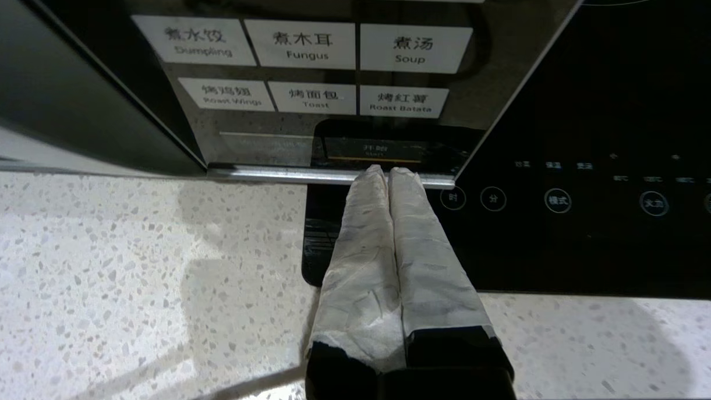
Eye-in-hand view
The distance of the surface at column 42, row 262 from the surface at column 290, row 282 is about 0.120 metres.
The camera is separated from the surface at column 636, row 346 by 0.167 metres.
The surface at column 330, row 235 sits 0.184 metres from the camera.
The z-distance from the camera to the surface at column 318, row 219 is 0.185 metres.
The 3D distance between the surface at column 195, row 269 and the surface at column 636, row 346 comes to 0.200 metres.
Relative to the camera, the surface at column 195, row 269 sits at a depth of 0.177 metres.
